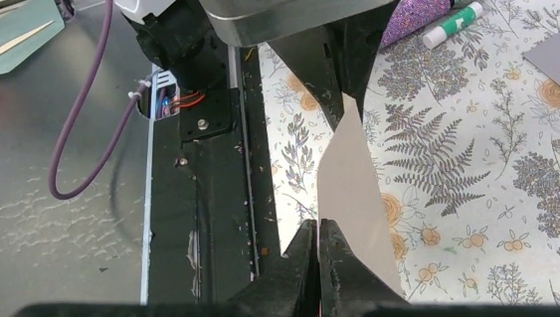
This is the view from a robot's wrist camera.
Seen from the camera, which is farther off, the surface at (121, 168) or the surface at (130, 46)?
the surface at (130, 46)
Check which of the surface at (184, 12) and the surface at (47, 99) is farther from the camera.
the surface at (47, 99)
Checking: how far is the surface at (504, 254) from my camera right now?
approximately 384 mm
